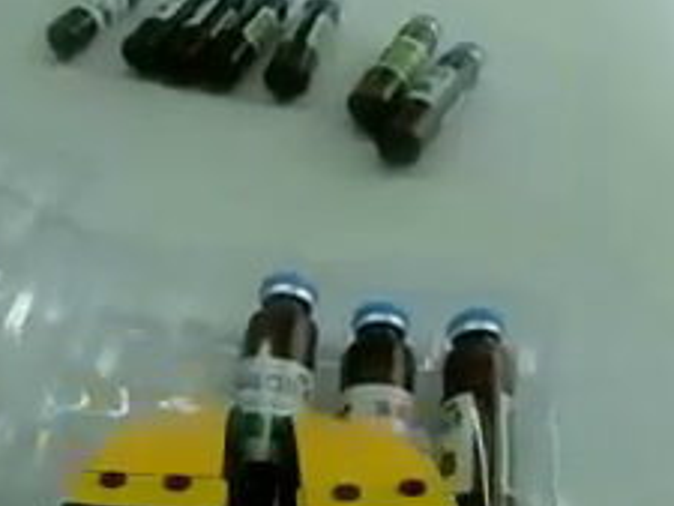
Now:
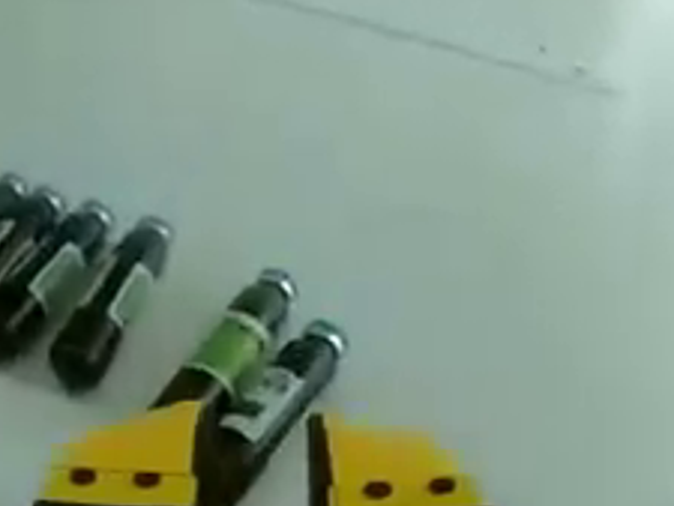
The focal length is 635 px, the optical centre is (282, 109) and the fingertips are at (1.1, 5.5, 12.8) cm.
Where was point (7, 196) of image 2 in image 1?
out of view
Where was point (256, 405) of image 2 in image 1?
[426, 85]
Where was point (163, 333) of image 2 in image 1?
[346, 59]
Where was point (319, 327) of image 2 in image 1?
[465, 45]
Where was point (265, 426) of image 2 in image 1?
[436, 97]
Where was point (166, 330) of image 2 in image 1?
[348, 57]
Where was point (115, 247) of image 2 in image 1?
[301, 6]
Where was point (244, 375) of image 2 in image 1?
[414, 70]
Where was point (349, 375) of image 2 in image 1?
[487, 84]
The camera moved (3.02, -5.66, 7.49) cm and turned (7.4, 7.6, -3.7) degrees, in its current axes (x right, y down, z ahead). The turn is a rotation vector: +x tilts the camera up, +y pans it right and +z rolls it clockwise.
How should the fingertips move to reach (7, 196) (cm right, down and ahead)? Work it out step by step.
Match in image 1: out of view, so can't triangulate
Estimated depth ≈ 22.2 cm
Right of the camera ≈ -10.4 cm
Down from the camera ≈ 3.3 cm
From the fingertips = (right, down, depth) - fingertips = (-10.4, 3.3, 22.2) - (1.1, 5.5, 12.8) = (-11.5, -2.2, 9.4) cm
Would closing now pinch that exact spot? no
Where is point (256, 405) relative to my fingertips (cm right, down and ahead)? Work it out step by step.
Match in image 1: (426, 85)
Lens distortion: too large to triangulate
Estimated depth ≈ 15.9 cm
Right of the camera ≈ -0.7 cm
Down from the camera ≈ 8.1 cm
From the fingertips = (right, down, depth) - fingertips = (-0.7, 8.1, 15.9) - (1.1, 5.5, 12.8) = (-1.8, 2.6, 3.1) cm
Would closing now pinch that exact spot? no
